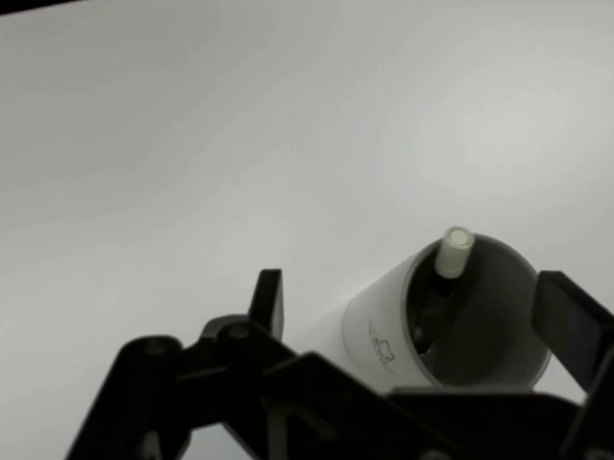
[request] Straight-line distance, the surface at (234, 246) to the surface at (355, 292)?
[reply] Approx. 95 mm.
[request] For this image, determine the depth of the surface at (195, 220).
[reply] Approx. 338 mm.
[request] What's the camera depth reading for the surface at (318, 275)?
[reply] Approx. 344 mm.
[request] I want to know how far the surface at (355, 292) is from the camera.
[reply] Approx. 347 mm.
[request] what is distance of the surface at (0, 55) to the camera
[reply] Approx. 342 mm.
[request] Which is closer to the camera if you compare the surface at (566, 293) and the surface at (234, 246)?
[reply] The surface at (566, 293).
